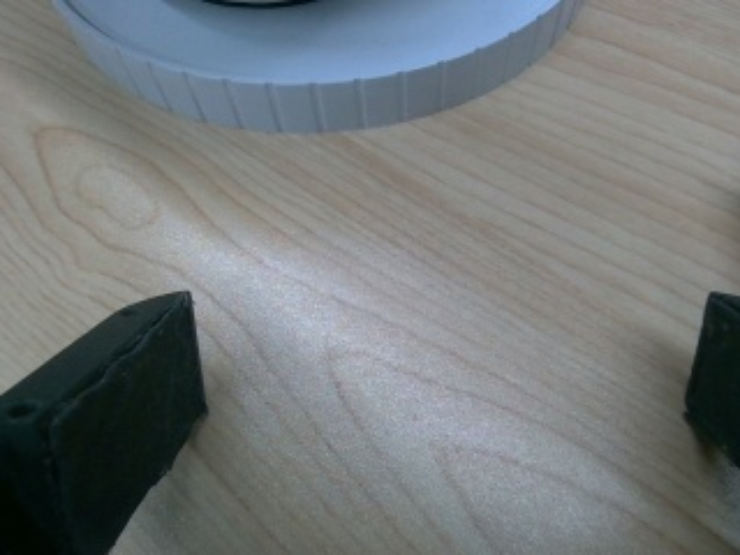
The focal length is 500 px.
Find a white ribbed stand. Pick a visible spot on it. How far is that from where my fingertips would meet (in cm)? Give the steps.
Where the fingertips would meet: at (439, 306), depth ≈ 11.2 cm
White ribbed stand: at (327, 63), depth ≈ 11.8 cm
Ahead = object depth − fingertip depth = 11.8 − 11.2 = 0.6 cm
Right of the fingertips ≈ -2.6 cm
Down from the fingertips ≈ -5.7 cm
Total distance = √(ahead² + right² + down²) = √(0.6² + (-2.6)² + (-5.7)²) = 6.3 cm
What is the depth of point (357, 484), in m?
0.089
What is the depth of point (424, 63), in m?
0.117
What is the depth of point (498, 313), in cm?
10.4
